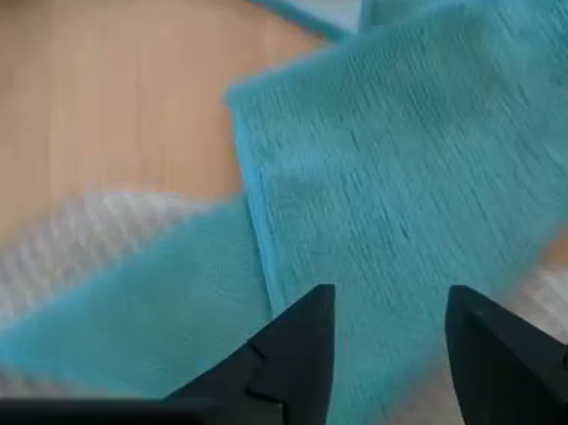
Query: How far must the jaws travel forward to reach the level of the teal towel near <466, 147>? Tell me briefly.
Result: About 10.0 cm along the axis.
Query: In the wrist cam, what up/down offset separates the end effector's pointing axis from the teal towel near <466, 147>? Tell me briefly.
Result: Moving 1.8 cm up aligns it.
Query: Relative to the gripper, how far over to the left or right is the teal towel near <466, 147>? Tell me briefly.
Result: Something like 3.7 cm right.
